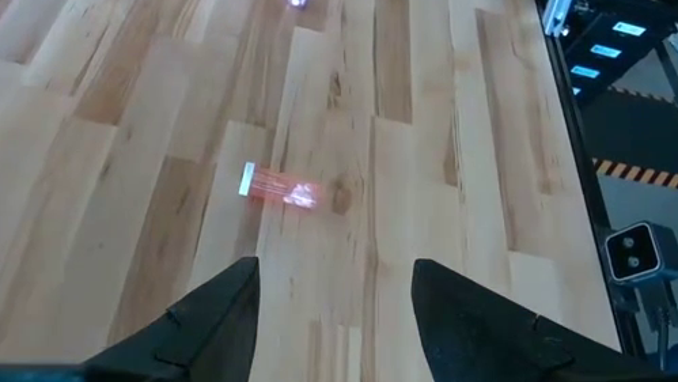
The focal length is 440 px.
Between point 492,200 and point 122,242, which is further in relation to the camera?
point 492,200

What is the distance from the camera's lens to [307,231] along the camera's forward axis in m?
0.358

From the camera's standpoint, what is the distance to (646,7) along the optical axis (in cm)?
66.3

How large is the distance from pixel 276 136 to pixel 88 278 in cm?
19.2

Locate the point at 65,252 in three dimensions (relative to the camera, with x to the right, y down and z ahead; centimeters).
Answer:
(-19.5, 4.4, 29.7)

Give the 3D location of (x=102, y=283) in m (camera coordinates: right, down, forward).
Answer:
(-0.166, 0.065, 0.294)

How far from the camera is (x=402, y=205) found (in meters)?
0.396

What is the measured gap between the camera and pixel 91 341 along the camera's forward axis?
0.898 ft

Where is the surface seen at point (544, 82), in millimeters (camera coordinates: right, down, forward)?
(240, -127, 538)

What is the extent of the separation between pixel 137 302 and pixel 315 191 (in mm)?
164

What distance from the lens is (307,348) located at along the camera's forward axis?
312 mm

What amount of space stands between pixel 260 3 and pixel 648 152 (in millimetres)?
1935

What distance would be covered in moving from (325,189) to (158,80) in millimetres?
182

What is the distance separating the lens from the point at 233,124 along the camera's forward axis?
0.390 metres

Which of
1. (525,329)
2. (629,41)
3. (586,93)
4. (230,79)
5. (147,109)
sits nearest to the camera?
(525,329)

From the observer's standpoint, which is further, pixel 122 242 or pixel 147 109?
pixel 147 109

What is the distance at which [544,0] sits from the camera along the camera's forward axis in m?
0.627

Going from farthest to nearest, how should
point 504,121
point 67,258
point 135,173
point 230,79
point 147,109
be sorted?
1. point 504,121
2. point 230,79
3. point 147,109
4. point 135,173
5. point 67,258

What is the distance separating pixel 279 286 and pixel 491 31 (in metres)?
0.423

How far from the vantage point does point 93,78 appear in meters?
0.373

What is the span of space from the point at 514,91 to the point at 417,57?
11.7 cm

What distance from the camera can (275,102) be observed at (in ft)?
1.359

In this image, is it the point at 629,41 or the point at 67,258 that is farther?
the point at 629,41
